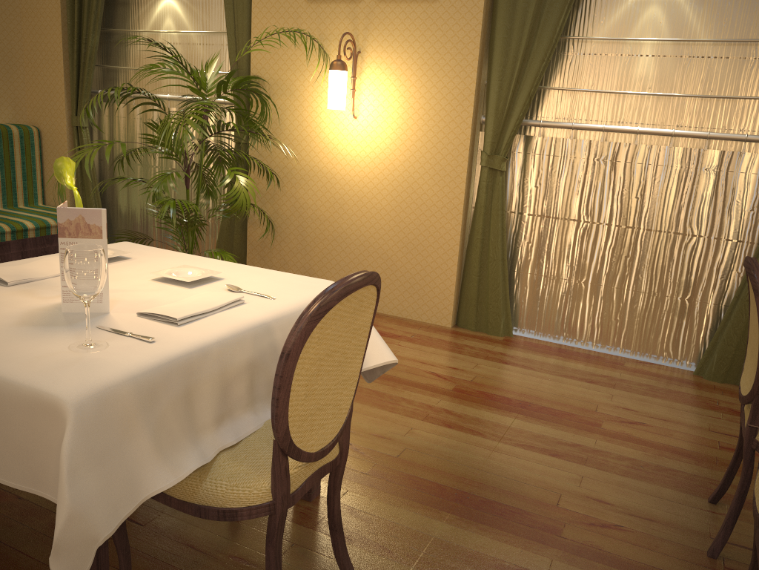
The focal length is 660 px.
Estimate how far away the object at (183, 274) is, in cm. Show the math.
Opposite edges: (155, 276), (219, 272)
Actual size ~ 20.5 cm
Size in the image = sqrt((219 - 155)**2 + (276 - 272)**2) = 64 px
Depth = focal length * actual size / size in the image = 660 * 20.5 / 64 = 211.4 cm
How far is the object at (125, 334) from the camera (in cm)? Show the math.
Opposite edges: (97, 327), (154, 340)
Actual size ~ 14.0 cm
Size in the image = sqrt((154 - 97)**2 + (340 - 327)**2) = 58 px
Depth = focal length * actual size / size in the image = 660 * 14.0 / 58 = 159.3 cm
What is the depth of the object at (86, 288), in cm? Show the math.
Opposite edges: (85, 244), (85, 351)
Actual size ~ 23.7 cm
Size in the image = 351 - 244 = 107 px
Depth = focal length * actual size / size in the image = 660 * 23.7 / 107 = 146.2 cm
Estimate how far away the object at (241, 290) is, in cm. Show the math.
Opposite edges: (226, 286), (275, 299)
Actual size ~ 15.3 cm
Size in the image = sqrt((275 - 226)**2 + (299 - 286)**2) = 51 px
Depth = focal length * actual size / size in the image = 660 * 15.3 / 51 = 198.0 cm
